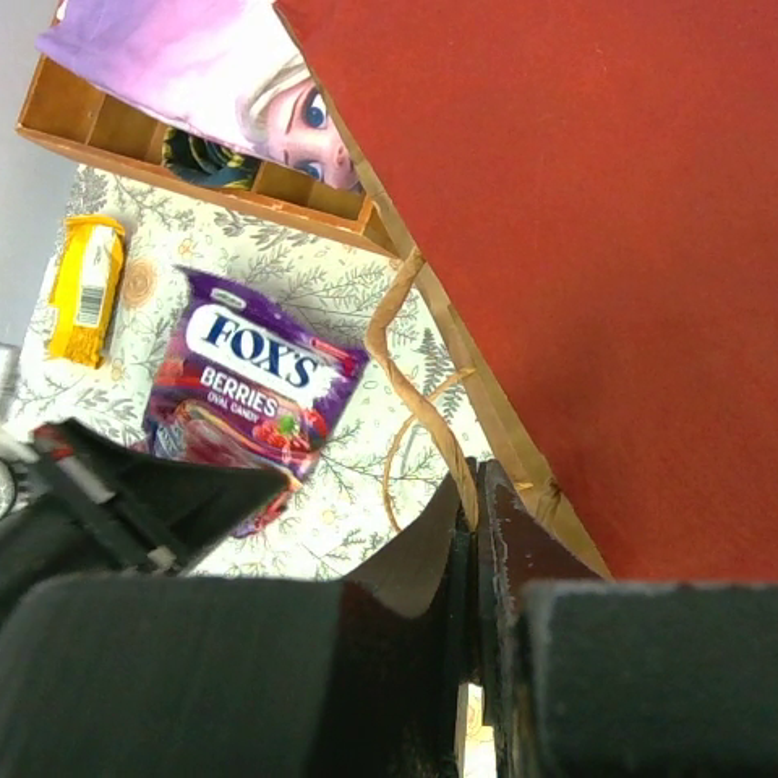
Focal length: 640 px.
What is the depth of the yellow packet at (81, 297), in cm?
48.7
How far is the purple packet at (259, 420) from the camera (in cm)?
42.1
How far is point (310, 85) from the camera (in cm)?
33.4
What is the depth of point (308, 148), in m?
0.34
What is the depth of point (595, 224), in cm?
16.0
